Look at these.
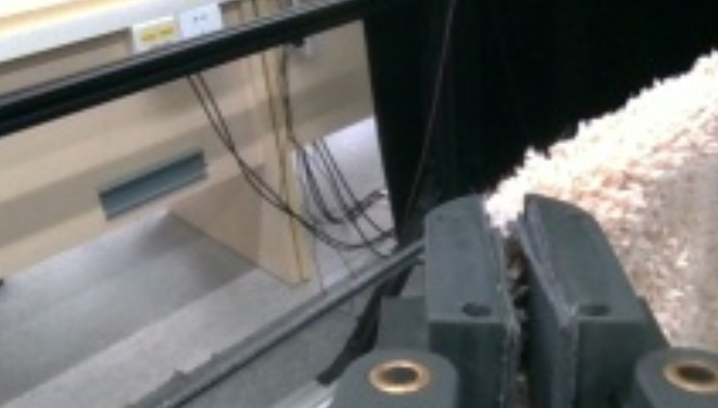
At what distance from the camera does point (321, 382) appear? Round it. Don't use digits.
one hundred forty-six centimetres
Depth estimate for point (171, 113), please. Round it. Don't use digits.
one hundred forty-two centimetres
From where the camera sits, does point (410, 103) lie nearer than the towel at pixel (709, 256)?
no
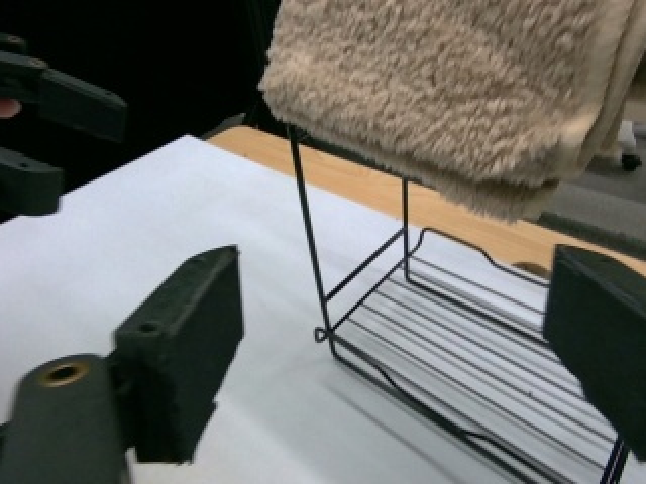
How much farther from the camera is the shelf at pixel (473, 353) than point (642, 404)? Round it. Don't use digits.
twenty-seven centimetres
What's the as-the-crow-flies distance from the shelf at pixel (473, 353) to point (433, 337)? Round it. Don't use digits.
three centimetres
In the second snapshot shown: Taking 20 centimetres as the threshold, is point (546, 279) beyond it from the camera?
yes
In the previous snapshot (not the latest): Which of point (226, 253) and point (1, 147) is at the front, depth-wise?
point (1, 147)
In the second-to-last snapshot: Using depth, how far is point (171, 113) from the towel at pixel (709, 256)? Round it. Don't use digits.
one hundred thirty-five centimetres
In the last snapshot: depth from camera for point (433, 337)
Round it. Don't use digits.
thirty-six centimetres
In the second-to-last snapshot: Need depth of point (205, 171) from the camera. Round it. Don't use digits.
one hundred fifty-one centimetres
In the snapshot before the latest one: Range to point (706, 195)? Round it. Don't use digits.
fifteen centimetres
